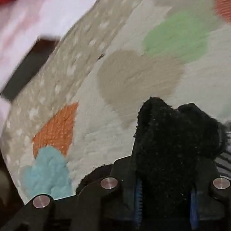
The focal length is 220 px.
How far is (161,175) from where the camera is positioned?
94 mm

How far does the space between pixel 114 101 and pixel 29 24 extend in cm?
41.3

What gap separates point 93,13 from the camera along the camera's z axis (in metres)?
0.38

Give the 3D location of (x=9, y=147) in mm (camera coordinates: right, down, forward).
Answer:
(-183, 58, 351)

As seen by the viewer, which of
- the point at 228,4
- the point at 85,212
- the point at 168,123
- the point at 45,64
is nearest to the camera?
the point at 85,212

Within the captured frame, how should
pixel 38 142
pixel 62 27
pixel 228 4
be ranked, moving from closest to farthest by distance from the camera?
pixel 228 4, pixel 38 142, pixel 62 27

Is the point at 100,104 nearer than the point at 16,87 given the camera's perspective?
Yes

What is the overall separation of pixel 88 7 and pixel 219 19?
0.929 ft

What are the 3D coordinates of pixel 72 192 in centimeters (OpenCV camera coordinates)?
(-5.9, 10.0, 27.5)

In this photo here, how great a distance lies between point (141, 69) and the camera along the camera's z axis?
292 mm

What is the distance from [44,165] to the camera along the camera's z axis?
0.30 m

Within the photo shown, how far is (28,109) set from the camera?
359mm

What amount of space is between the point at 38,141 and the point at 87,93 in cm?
10.4

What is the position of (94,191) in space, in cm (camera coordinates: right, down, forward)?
(-0.9, 2.9, 8.1)

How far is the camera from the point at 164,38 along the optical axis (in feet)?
0.96

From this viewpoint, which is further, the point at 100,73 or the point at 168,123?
the point at 100,73

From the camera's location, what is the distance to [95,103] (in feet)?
1.01

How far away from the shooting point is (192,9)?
286 mm

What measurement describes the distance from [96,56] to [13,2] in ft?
1.99

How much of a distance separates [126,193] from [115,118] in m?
0.20

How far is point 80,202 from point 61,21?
0.46 m

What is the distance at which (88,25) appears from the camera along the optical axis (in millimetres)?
378
